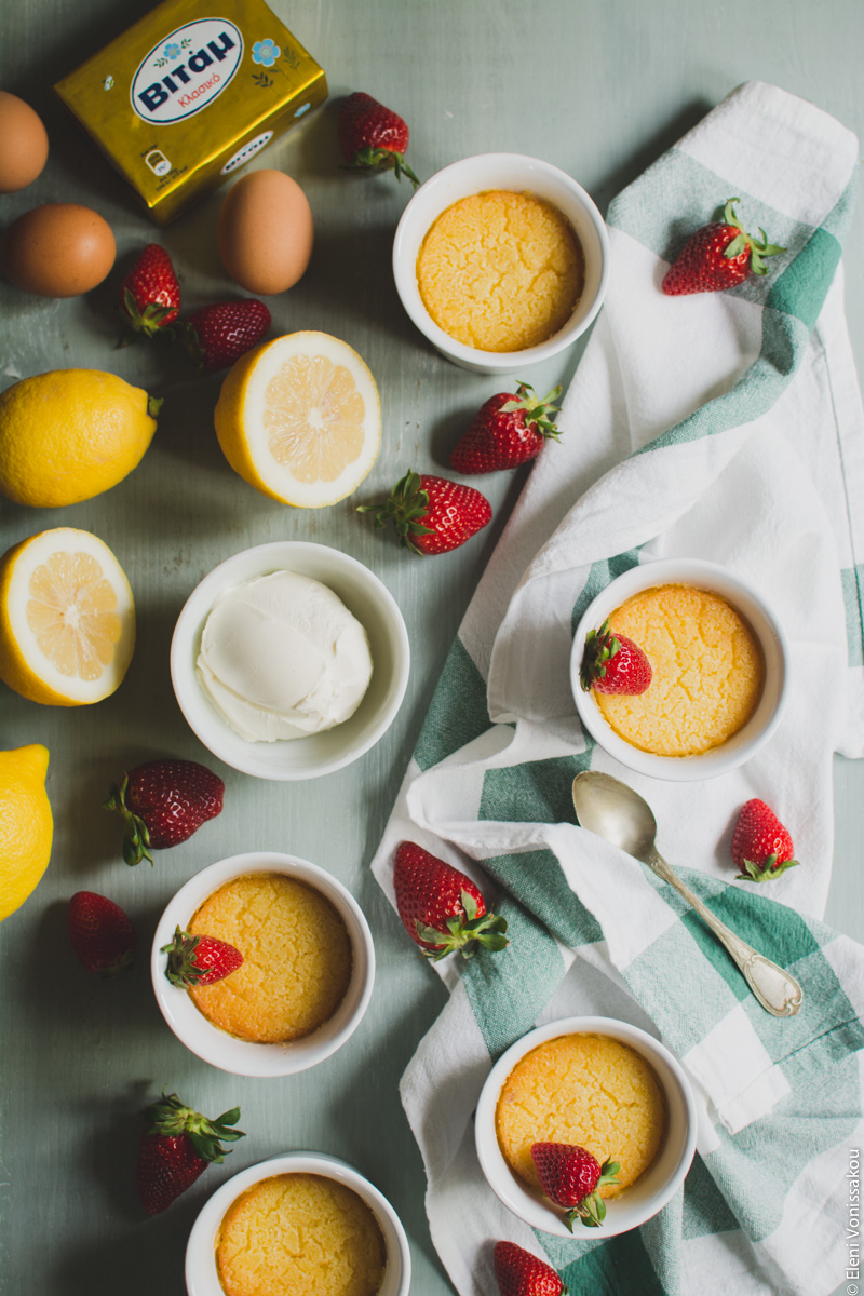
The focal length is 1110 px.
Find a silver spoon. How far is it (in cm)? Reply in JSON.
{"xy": [637, 840], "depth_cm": 49.0}
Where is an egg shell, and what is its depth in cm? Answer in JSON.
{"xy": [266, 232], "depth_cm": 47.1}
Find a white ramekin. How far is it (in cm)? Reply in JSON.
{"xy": [365, 613], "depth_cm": 47.6}
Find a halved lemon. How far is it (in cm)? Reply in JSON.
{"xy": [300, 419], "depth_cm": 46.1}
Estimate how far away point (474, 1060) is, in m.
0.484
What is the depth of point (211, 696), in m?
0.461
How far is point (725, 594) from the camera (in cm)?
47.6
